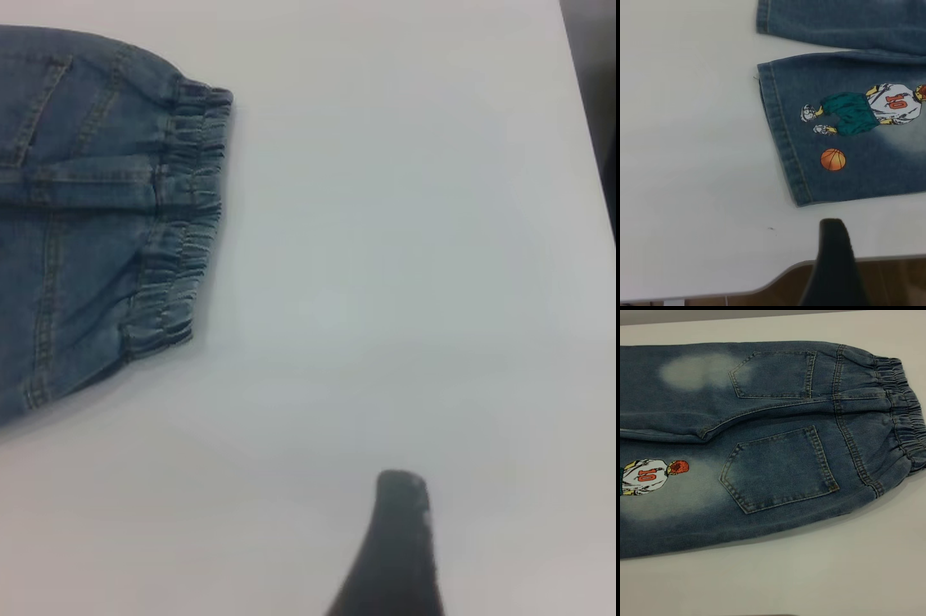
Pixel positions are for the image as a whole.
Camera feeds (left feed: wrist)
1. How far is the point at (x=533, y=380) away from the waistband located at (x=180, y=229)? Tell me briefly.
Estimated: 23 centimeters.
2. How far is the point at (x=463, y=478) away from the point at (x=184, y=67)? Tell me briefly.
Estimated: 38 centimeters.
3. How far is the point at (x=285, y=40) away from the point at (x=67, y=343)? Tell me briefly.
Estimated: 30 centimeters.
